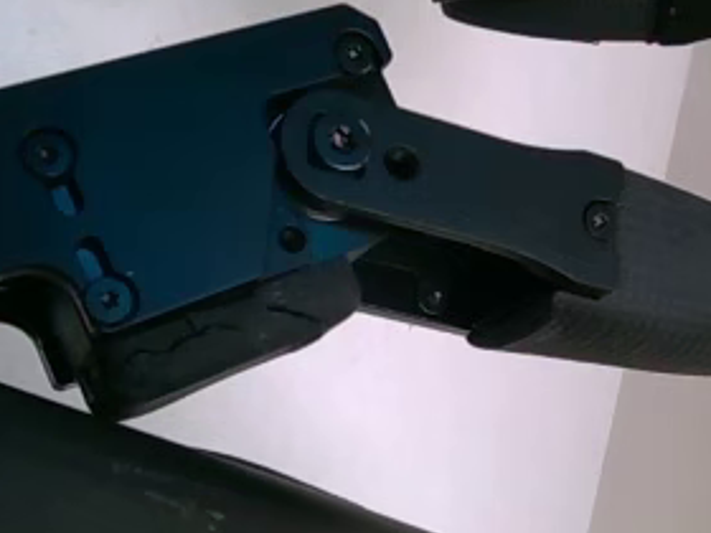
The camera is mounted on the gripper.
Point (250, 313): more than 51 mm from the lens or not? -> yep
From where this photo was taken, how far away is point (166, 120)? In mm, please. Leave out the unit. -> 85
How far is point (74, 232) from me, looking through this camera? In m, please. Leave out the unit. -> 0.080
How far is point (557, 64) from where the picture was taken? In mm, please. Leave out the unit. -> 580
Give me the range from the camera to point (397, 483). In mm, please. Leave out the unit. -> 416
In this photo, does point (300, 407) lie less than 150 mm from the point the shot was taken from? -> nope
